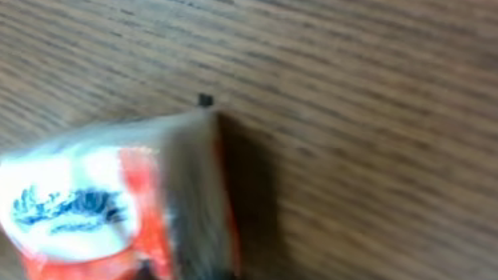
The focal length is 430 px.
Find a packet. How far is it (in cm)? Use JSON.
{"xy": [104, 199], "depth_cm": 8.4}
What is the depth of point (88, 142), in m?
0.089
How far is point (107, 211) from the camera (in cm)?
8.5
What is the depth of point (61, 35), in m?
0.112
